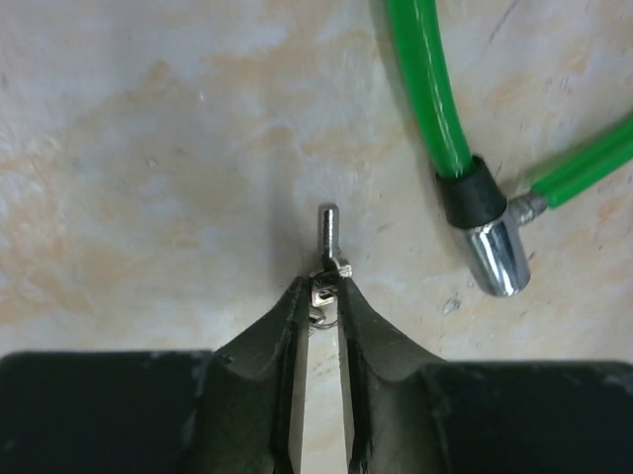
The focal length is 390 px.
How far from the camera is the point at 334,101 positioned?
0.392 ft

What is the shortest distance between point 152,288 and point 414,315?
0.370 feet

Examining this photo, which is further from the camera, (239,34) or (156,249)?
(156,249)

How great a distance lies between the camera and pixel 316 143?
4.92 inches

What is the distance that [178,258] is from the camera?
133mm

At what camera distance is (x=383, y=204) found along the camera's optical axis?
14.3 centimetres

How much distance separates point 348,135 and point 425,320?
3.93 inches

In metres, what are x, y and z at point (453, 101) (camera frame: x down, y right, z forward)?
(-0.042, 0.041, 0.119)

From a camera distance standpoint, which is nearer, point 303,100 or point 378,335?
point 378,335

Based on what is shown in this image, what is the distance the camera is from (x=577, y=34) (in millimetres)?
129

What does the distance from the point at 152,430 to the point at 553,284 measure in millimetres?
209

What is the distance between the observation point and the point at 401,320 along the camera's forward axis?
0.18 m

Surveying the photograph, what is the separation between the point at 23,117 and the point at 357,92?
0.304 feet

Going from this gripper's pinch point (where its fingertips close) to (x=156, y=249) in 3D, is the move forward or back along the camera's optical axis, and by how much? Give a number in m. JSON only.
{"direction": "back", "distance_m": 0.020}

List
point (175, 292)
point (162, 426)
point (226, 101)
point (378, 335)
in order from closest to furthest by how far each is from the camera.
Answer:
point (162, 426)
point (378, 335)
point (226, 101)
point (175, 292)

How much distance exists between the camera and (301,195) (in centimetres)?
13.3

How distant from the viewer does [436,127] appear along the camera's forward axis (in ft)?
0.40

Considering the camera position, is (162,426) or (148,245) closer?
(162,426)

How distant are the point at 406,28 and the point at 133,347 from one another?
0.14 meters

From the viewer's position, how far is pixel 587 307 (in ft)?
0.70

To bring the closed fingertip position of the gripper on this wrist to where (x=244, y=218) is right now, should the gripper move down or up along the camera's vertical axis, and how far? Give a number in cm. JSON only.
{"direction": "up", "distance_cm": 2.6}

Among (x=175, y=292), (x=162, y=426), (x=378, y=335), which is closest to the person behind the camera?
(x=162, y=426)

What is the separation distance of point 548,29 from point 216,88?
10.9cm

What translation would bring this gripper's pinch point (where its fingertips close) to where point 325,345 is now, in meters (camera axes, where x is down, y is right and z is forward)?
(0.029, 0.001, 0.024)

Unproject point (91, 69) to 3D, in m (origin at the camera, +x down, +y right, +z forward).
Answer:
(-0.044, -0.060, 0.099)

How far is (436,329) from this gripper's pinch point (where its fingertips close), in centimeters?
7.2

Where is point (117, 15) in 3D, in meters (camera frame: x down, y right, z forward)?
(-0.055, -0.051, 0.095)
